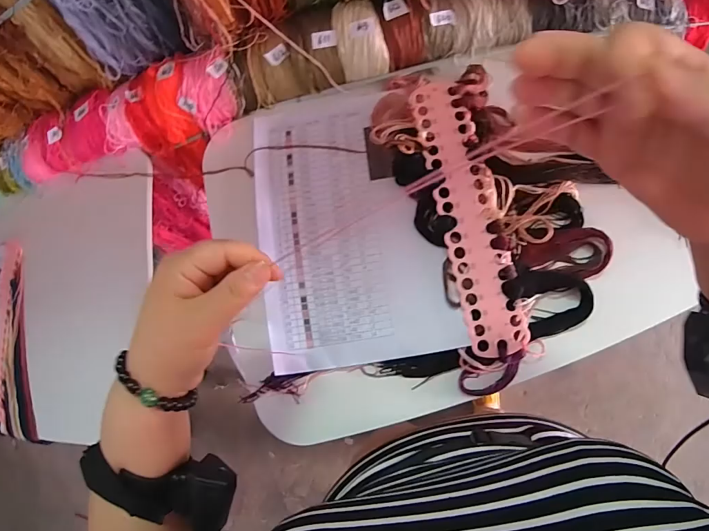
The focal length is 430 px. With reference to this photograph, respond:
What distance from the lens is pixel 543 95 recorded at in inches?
5.85

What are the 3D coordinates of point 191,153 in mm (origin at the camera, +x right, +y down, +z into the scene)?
(-233, -149, 546)

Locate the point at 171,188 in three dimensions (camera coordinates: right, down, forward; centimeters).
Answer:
(-30.4, -11.9, 64.0)

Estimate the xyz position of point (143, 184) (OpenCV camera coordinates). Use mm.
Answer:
(-275, -97, 491)

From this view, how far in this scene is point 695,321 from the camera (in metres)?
0.167

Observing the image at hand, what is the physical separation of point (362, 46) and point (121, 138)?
331 millimetres

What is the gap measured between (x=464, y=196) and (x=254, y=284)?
0.241 meters

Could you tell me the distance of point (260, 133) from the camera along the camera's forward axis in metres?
0.482

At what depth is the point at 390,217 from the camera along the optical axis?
44.2 cm

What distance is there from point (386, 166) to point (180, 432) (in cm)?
32.9

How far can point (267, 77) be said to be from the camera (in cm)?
44.6

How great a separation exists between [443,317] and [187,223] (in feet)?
1.749

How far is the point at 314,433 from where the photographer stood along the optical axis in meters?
0.440

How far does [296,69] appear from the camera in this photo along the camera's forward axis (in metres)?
0.432

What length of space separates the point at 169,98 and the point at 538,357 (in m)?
0.506

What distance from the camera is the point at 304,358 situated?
0.432 meters

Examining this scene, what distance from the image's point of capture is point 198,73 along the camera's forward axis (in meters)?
0.436
